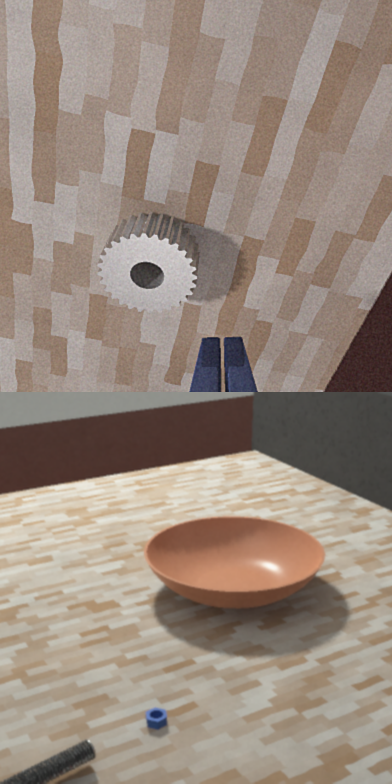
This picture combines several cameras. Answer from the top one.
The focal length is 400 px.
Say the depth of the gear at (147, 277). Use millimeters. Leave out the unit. 179
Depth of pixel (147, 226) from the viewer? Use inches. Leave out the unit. 6.5
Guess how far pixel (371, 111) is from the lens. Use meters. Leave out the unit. 0.148
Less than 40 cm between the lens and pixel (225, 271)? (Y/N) Y
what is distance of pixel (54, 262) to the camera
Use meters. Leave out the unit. 0.192
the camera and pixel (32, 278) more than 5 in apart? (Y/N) Y
